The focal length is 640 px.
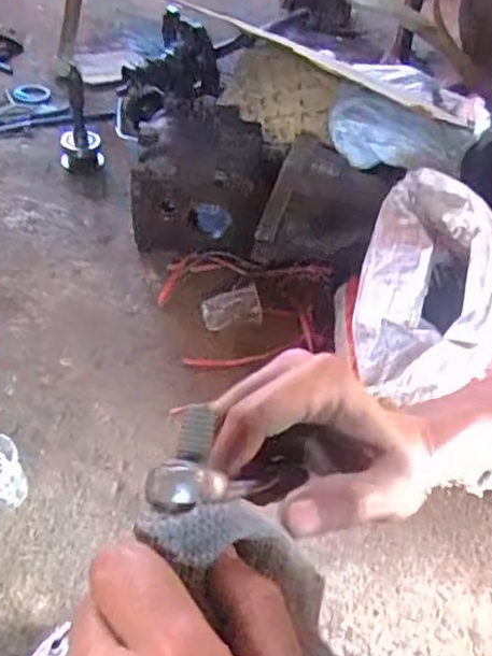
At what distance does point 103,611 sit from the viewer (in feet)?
0.60

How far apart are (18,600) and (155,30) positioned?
1.70 m

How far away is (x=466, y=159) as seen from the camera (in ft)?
3.96

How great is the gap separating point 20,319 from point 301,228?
0.47 metres

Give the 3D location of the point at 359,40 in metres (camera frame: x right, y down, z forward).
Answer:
(0.346, -0.879, 1.989)

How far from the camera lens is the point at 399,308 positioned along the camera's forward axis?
83.1cm

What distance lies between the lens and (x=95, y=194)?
4.218 ft

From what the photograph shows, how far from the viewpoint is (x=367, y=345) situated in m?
0.82

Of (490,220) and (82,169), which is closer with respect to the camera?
(490,220)

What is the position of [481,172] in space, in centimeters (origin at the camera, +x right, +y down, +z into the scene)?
(43.9, -28.9, 119.9)

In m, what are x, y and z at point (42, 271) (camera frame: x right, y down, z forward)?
(-0.345, -0.095, 1.100)

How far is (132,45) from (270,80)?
906 millimetres

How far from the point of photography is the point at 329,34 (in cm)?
195.9

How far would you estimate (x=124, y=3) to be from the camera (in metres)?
2.16

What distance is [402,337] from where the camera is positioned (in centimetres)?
79.9

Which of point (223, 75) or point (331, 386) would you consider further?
point (223, 75)

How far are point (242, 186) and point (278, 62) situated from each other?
261 millimetres

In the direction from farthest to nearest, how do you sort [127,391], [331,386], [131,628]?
[127,391]
[331,386]
[131,628]

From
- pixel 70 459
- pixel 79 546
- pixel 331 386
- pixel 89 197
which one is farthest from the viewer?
pixel 89 197

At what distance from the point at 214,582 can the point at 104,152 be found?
1.27 meters

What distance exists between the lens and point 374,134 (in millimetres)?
1146

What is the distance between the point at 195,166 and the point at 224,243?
0.14m

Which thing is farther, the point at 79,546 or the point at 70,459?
the point at 70,459
